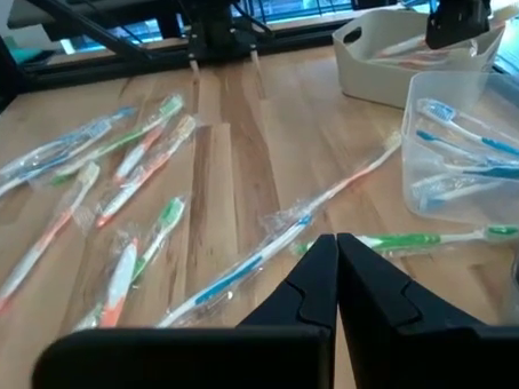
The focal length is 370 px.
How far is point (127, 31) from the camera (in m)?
0.85
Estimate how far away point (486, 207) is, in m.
0.33
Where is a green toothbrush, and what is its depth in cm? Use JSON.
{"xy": [173, 104], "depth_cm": 51.0}
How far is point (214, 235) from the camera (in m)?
0.34
